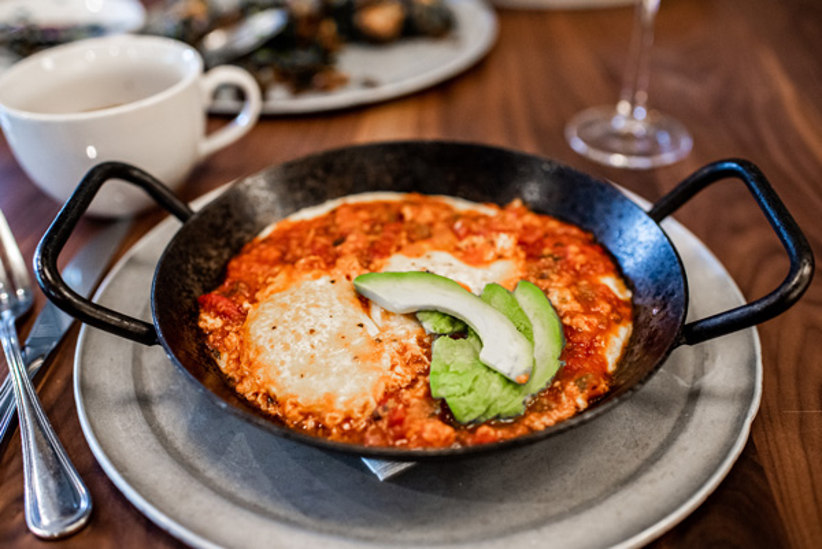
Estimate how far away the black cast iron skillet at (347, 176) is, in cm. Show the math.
Opposite edges: (38, 288), (807, 288)
Actual size ≈ 32.0 cm
Size in pixels = 807 - 38 = 769 px
Focal length ≈ 810 px
Distance = focal length · actual size / size in pixels = 810 · 32.0 / 769 = 33.7 cm
